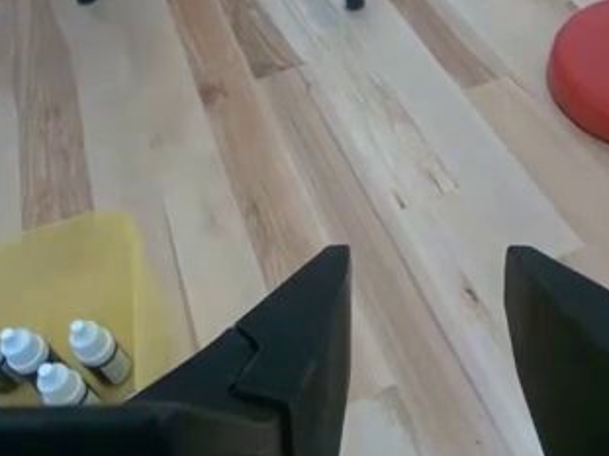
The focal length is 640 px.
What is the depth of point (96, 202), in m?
0.418
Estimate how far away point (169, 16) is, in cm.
55.8
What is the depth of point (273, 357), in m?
0.067
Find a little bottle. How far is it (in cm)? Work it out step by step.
Pixel: (94, 345)
Endpoints: (71, 323), (125, 377)
Size in pixels = √((125 - 71)² + (377 - 323)²) = 76 px
True size ≈ 4.0 cm
Depth = focal length × true size / size in pixels = 640 × 4.0 / 76 = 33.7 cm
